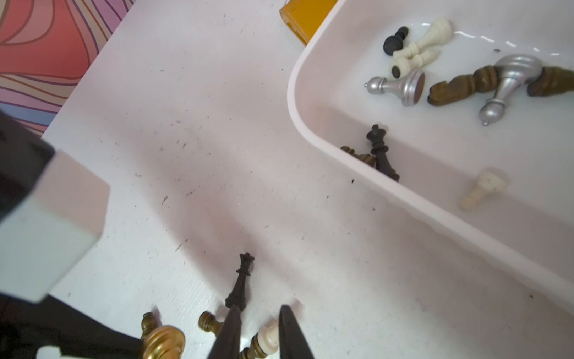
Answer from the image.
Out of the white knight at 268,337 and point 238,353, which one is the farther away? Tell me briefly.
I think the white knight at 268,337.
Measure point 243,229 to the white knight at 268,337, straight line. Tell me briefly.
Looks like 3.3 inches.
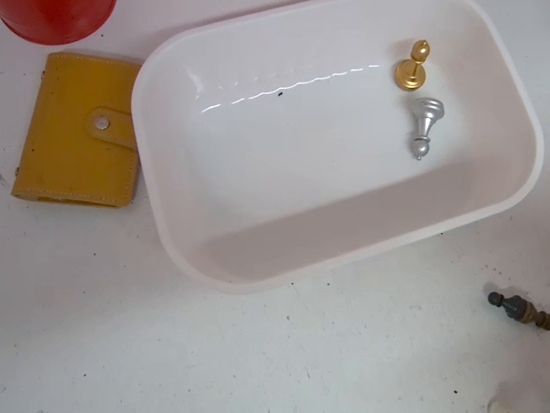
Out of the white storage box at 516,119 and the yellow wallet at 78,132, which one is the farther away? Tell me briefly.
I think the yellow wallet.
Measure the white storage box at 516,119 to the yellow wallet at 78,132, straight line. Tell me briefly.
Looks like 12.1 inches.
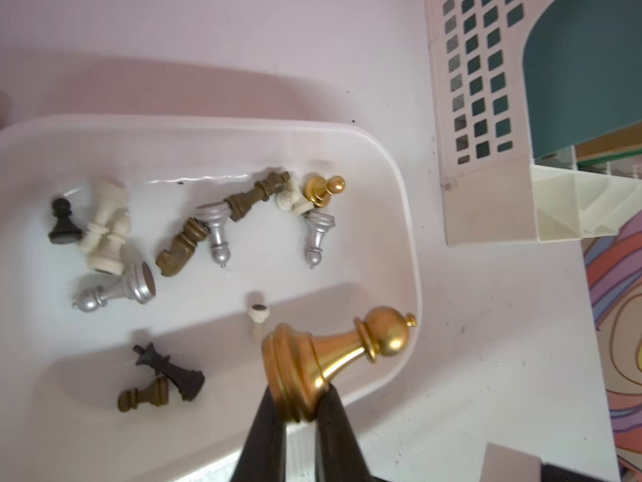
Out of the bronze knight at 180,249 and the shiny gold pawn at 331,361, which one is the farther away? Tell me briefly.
I think the bronze knight.
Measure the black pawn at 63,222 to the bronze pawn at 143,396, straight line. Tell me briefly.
Looks like 4.3 inches.
